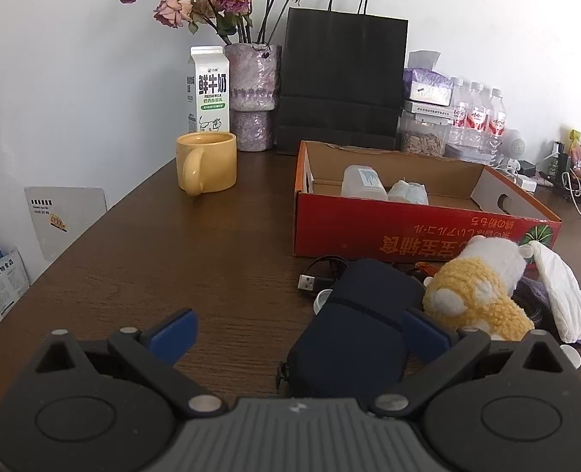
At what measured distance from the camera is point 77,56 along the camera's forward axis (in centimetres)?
67.1

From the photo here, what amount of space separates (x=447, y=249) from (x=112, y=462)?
33.5 centimetres

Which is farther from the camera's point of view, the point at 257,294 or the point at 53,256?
the point at 53,256

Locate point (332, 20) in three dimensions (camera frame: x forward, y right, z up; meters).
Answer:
(0.544, 0.083, 0.444)

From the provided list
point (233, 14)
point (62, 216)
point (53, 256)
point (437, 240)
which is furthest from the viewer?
point (53, 256)

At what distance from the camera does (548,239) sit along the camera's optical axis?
0.29 metres

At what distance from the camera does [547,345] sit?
68 millimetres

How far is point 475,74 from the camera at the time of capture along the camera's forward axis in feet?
2.10

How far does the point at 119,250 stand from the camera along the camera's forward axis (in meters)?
0.32

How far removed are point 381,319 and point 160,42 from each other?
2.694 feet

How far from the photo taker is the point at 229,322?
0.793 feet

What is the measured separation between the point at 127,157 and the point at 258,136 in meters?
0.43

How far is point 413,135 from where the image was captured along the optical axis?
62.9 centimetres

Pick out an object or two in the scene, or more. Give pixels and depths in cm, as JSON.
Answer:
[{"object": "box", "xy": [387, 238], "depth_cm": 30.5}, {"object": "purple vase", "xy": [253, 93], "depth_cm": 61.1}]

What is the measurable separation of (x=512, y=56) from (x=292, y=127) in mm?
637

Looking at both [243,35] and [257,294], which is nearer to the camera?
[257,294]

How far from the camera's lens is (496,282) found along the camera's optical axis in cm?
19.5

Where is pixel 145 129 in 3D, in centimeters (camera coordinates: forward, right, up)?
(77.9, -40.0, 29.1)
